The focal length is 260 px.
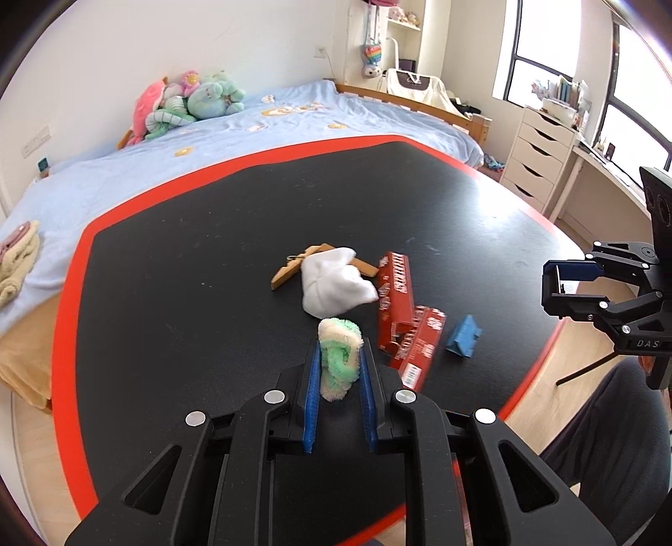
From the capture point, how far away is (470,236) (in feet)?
0.936

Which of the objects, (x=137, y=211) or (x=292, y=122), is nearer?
(x=137, y=211)

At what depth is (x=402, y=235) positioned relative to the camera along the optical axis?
0.273 metres

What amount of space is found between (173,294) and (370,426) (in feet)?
0.698

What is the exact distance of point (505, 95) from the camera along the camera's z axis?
1405 millimetres

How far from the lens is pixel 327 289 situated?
6.86 inches

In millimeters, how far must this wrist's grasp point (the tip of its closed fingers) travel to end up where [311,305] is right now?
63

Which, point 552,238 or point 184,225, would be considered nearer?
point 184,225

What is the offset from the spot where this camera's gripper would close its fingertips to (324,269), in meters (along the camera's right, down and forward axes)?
(-0.010, -0.045, 0.053)

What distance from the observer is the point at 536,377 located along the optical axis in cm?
16.4

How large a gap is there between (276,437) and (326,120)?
1032mm

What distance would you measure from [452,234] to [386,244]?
0.090 m

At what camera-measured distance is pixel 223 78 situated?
2.907 feet

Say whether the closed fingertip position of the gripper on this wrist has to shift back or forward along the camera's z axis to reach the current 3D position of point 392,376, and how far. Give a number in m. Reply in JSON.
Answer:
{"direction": "back", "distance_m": 0.038}

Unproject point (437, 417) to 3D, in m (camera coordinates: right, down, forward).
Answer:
(0.030, 0.040, 0.066)

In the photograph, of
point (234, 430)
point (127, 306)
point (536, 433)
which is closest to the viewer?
point (234, 430)

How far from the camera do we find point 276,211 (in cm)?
29.2

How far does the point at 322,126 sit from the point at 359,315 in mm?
816

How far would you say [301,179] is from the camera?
35.1 centimetres

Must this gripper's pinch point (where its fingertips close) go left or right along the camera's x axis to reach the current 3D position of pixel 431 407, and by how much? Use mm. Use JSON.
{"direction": "right", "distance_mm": 29}

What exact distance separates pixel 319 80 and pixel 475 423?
5.841 ft

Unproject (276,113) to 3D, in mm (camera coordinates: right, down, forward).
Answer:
(-274, -762, 942)

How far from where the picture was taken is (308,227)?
0.899 feet

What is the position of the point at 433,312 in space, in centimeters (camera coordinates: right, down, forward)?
(7.3, 2.1, 19.0)

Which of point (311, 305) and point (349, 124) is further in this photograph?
point (349, 124)

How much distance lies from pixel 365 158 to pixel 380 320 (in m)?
0.339

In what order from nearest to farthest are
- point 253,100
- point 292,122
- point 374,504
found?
point 374,504 < point 292,122 < point 253,100
